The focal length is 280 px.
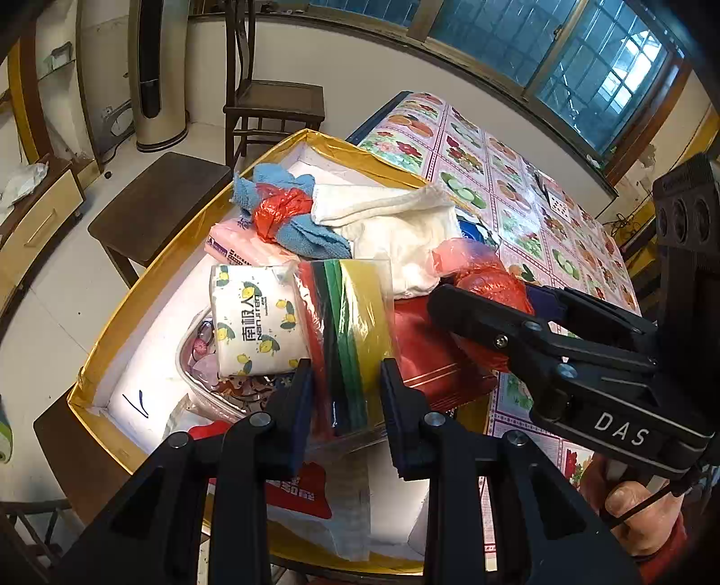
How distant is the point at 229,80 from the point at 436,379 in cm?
114.4

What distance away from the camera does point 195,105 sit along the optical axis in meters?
1.30

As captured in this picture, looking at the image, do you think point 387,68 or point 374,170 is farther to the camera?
point 387,68

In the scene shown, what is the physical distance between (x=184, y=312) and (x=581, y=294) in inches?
9.78

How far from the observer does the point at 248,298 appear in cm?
11.5

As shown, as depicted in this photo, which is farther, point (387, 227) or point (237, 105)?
point (237, 105)

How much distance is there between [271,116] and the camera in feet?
2.98

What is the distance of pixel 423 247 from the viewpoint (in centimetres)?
14.2

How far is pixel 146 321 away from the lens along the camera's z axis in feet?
0.47

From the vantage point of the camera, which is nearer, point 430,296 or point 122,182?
point 430,296

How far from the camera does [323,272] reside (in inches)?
4.70

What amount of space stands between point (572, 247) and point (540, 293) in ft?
1.43

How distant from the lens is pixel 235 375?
107 millimetres

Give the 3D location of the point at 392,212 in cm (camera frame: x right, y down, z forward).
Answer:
(2.5, -4.6, 14.5)

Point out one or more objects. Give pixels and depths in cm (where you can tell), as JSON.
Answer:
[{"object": "lemon-print tissue pack", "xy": [254, 319], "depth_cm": 11.3}, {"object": "blue towel", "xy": [313, 236], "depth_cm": 15.9}, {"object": "fruit-print tablecloth", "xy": [517, 179], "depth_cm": 46.0}, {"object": "gold-rimmed box", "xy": [314, 134]}]

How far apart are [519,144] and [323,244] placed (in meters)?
1.47

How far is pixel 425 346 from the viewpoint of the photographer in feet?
0.44

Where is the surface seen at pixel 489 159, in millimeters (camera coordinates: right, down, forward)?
(292, -277, 457)
